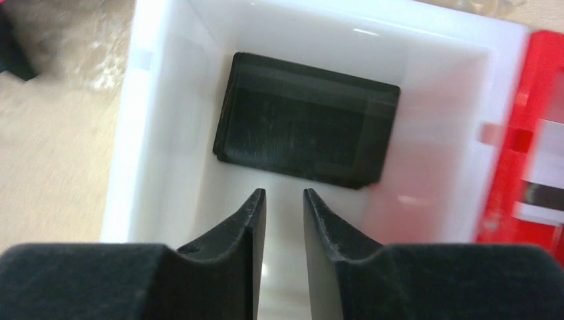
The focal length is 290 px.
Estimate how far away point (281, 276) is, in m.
0.171
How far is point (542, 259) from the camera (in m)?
0.033
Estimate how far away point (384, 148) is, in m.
0.163
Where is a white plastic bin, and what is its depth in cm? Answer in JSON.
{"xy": [422, 213], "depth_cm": 16.7}
